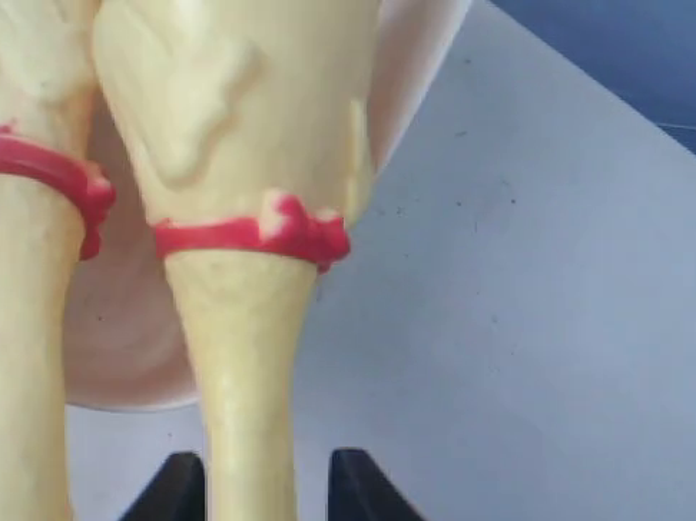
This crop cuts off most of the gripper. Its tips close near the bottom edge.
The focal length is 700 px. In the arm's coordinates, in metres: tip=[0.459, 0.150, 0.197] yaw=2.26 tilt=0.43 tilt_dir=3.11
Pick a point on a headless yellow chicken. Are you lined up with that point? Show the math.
Headless yellow chicken: pixel (237, 96)
Spot straight below the gripper: (213, 450)
Gap right in the image: about 0.004 m
Gap up in the image: about 0.079 m
Image right, in the arm's axes = (cos(yaw), sin(yaw)) = (cos(2.26), sin(2.26)) = (-0.636, 0.772)
Image up, in the arm's axes = (-sin(yaw), cos(yaw)) = (-0.772, -0.636)
Move = gap right * image right + gap up * image up = 0.004 * (-0.636, 0.772) + 0.079 * (-0.772, -0.636) = (-0.064, -0.047) m
Goal = tip + move = (0.459, 0.150) + (-0.064, -0.047) = (0.395, 0.103) m
Distance to move = sqrt((-0.064)^2 + (-0.047)^2) = 0.079 m
Lined up (within 0.02 m)? 0.079 >= 0.02, so no
